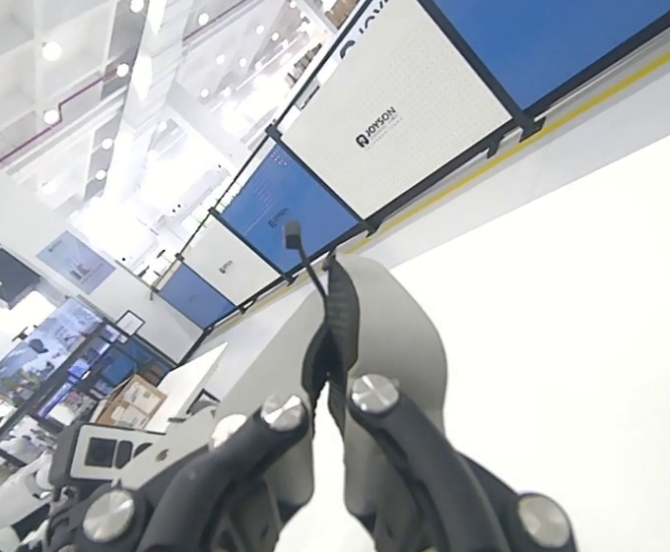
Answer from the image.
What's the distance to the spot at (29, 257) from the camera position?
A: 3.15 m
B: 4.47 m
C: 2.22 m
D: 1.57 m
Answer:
B
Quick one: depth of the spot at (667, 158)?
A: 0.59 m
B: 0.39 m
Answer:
B
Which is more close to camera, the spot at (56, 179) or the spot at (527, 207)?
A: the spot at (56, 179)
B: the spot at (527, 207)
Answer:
B
